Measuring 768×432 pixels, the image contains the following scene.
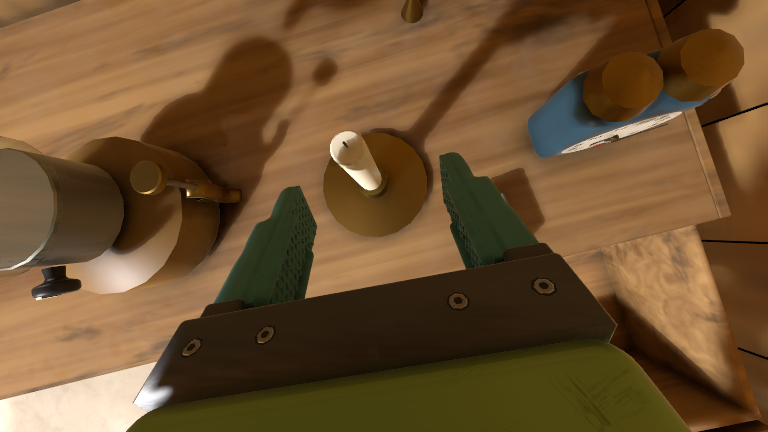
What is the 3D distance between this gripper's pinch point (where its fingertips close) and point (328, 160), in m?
0.190

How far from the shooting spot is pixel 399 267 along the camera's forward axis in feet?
1.029

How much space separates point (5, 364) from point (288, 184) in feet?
1.360

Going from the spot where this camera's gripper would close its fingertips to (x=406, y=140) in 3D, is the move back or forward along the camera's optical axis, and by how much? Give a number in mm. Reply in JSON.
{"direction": "forward", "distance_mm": 167}

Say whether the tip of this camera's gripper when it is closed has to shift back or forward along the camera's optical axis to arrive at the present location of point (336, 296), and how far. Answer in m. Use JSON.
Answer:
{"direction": "back", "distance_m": 0.085}

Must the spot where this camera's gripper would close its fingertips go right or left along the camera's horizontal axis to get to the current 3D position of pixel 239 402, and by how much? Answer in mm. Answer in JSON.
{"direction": "left", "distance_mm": 21}

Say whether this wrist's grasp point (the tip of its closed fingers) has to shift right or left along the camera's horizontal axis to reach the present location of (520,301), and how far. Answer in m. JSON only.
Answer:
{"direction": "right", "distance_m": 0.033}

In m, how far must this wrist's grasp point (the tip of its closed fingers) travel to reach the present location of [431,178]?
0.175

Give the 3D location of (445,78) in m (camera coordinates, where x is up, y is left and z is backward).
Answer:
(0.155, -0.069, -0.319)

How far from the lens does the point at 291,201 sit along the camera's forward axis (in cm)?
13.4

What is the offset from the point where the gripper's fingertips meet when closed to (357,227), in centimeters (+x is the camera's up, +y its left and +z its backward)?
(-2.5, 2.4, -15.8)

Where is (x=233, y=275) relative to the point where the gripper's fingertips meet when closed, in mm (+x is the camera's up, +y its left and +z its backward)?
(-33, 46, 55)

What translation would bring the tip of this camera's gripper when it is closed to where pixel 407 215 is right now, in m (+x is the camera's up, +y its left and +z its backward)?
(-0.012, -0.031, -0.154)

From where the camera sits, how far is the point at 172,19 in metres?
0.350

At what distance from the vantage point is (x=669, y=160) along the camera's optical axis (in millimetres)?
296

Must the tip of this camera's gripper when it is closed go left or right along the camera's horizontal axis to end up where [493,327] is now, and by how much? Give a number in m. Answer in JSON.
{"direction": "right", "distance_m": 0.026}

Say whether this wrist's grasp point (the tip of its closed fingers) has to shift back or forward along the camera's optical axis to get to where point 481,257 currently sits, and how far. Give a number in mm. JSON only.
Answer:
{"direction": "back", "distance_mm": 68}

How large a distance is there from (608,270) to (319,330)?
553 millimetres

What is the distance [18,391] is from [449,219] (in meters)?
0.557

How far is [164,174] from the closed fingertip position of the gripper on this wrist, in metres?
0.177
